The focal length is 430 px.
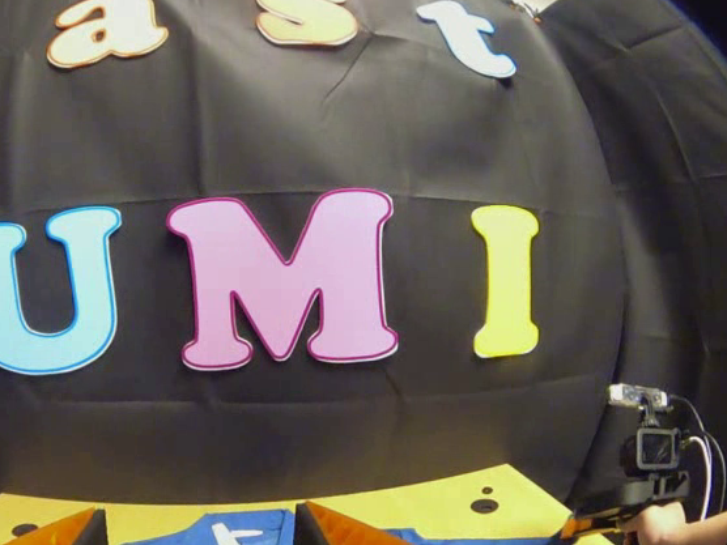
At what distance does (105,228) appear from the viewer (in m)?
0.569

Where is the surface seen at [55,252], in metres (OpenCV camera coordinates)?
(-0.486, -0.054, 0.541)

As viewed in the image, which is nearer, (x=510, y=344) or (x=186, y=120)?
(x=186, y=120)

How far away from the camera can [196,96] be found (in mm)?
609

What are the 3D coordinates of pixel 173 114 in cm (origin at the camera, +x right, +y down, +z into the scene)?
(-28.4, -31.1, 60.0)

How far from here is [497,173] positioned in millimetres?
760

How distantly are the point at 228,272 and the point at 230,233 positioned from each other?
0.071 metres

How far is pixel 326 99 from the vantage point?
67.8 centimetres

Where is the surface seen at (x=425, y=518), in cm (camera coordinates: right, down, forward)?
(15.3, 46.4, 62.0)

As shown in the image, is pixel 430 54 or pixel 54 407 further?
pixel 430 54

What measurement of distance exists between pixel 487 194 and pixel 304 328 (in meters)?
0.440

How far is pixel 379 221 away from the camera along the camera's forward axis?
691 mm

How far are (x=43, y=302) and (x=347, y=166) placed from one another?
0.573 meters

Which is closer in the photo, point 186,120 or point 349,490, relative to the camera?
point 186,120

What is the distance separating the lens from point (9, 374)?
512 mm

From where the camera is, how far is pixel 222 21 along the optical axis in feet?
2.027

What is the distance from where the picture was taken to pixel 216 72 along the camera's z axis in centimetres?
61.6

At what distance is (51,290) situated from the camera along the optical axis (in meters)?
0.540

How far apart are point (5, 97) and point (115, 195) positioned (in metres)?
0.331

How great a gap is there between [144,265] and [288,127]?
1.168 feet

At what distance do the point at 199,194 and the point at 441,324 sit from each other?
47.9cm
